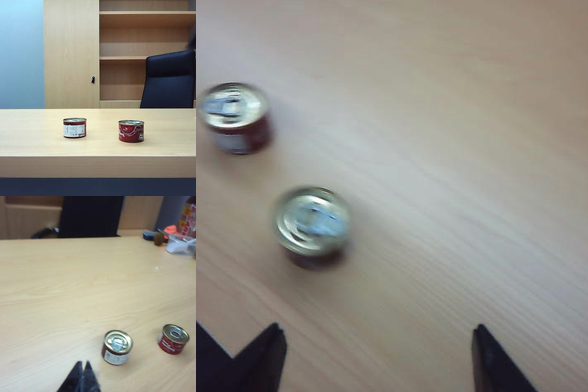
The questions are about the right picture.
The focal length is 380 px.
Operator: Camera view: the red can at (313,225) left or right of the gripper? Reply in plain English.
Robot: Left, that's it.
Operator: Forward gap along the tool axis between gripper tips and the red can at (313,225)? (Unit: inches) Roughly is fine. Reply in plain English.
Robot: Around 6 inches forward.
